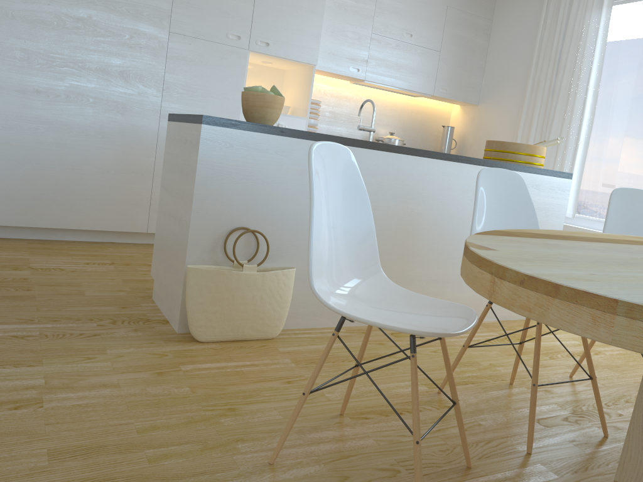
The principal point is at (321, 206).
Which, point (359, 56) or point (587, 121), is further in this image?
point (359, 56)

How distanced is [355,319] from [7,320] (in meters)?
1.66

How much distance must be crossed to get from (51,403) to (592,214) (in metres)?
4.25

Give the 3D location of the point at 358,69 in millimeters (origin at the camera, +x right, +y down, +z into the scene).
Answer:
(328, -1214, 4960)

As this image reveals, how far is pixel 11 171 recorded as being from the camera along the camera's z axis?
3597 millimetres

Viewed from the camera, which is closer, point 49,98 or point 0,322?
point 0,322

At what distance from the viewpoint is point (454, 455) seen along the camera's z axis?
1712 millimetres

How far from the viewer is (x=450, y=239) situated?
3.09m

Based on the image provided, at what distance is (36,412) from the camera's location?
162cm

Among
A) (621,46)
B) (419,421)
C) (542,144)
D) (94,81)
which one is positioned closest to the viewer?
(419,421)

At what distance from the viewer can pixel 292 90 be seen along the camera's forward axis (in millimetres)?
4839

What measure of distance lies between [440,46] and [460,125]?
0.94 meters

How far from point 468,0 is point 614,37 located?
144cm

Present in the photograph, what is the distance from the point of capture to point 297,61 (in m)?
4.46

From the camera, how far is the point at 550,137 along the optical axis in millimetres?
4748

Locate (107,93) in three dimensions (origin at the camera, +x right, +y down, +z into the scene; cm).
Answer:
(-146, -77, 380)

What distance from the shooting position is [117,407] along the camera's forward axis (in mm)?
1717

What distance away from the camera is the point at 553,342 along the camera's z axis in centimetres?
307

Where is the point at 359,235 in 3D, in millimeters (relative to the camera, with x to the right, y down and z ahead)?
(119, 93, 1742)

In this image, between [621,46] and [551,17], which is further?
[551,17]

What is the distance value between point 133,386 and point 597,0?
4534 mm

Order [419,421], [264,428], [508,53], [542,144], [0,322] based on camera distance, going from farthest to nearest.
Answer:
[508,53], [542,144], [0,322], [264,428], [419,421]

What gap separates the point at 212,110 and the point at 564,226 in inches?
119
